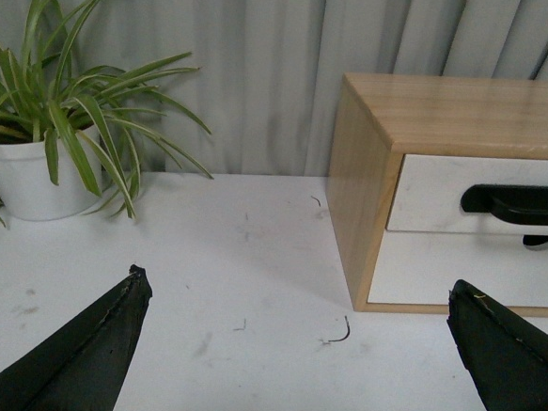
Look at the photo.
Query: is the drawer handle at (513, 204) more right than the gripper fingers
Result: yes
Query: After a 40 centimeters push forward along its pointing axis, is the end effector still shy of the drawer handle at (513, 204)?
Result: no
